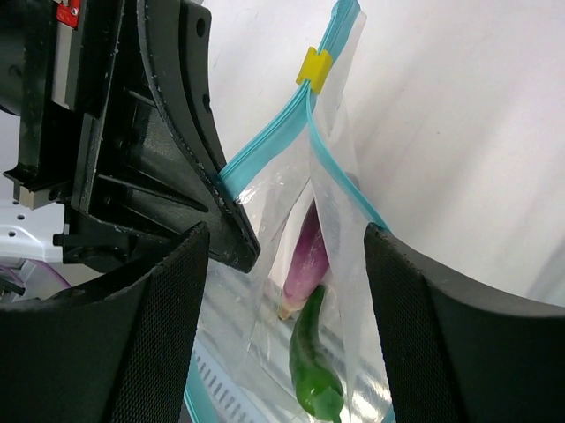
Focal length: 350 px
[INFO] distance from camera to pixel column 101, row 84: 0.141m
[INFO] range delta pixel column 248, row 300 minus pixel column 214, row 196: 0.252m
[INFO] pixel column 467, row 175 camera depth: 0.339m
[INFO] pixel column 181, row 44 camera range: 0.155m
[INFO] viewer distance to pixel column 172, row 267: 0.114m
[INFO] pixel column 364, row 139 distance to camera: 0.402m
